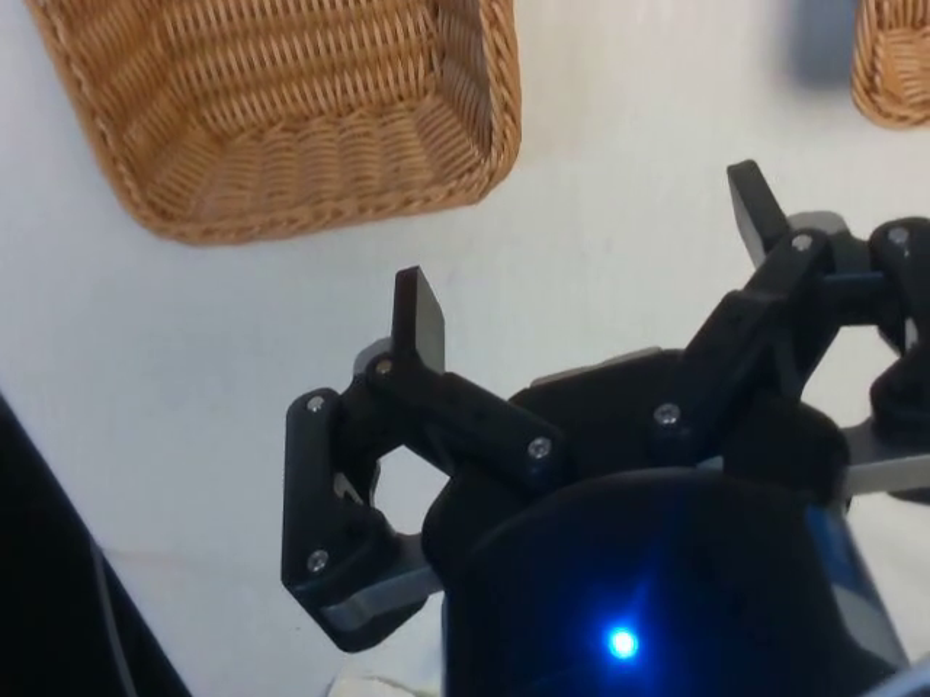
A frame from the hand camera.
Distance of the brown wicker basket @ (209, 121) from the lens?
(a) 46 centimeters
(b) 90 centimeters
a
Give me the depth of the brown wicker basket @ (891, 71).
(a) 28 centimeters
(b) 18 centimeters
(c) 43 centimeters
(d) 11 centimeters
c
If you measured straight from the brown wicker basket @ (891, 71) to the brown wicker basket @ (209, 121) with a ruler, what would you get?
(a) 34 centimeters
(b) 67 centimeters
a
